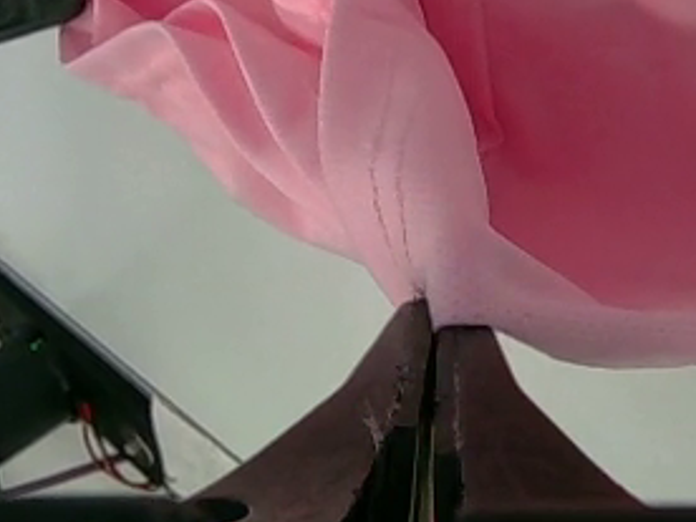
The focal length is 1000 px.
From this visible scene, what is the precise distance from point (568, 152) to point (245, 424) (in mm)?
324

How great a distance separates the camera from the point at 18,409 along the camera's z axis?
620 millimetres

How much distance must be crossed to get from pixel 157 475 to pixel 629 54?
50.7 centimetres

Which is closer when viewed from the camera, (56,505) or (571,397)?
(56,505)

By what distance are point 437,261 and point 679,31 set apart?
7.8 cm

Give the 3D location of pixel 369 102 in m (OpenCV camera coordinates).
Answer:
(0.004, -0.027, 0.169)

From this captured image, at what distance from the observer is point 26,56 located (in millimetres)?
471

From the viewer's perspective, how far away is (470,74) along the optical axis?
0.221 m

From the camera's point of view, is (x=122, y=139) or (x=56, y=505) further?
(x=122, y=139)

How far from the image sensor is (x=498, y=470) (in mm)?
84

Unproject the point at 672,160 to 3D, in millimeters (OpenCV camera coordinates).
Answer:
(65, -20, 195)

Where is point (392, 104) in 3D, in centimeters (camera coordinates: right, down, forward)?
(0.8, -2.6, 16.8)

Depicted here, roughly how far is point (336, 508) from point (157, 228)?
395 millimetres

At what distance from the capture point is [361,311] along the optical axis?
364 mm

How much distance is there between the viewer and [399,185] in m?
0.155

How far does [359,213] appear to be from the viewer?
0.160 m

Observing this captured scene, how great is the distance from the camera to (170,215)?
44.5cm

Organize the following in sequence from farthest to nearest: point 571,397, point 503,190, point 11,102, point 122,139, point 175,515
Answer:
point 11,102 > point 122,139 > point 571,397 > point 503,190 > point 175,515

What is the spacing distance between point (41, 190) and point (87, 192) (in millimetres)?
53

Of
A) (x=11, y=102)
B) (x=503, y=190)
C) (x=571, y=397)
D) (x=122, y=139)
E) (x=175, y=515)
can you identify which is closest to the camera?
(x=175, y=515)

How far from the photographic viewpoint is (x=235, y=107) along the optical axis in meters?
0.215

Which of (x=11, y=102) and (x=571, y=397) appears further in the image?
(x=11, y=102)

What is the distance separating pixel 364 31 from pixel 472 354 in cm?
8.4
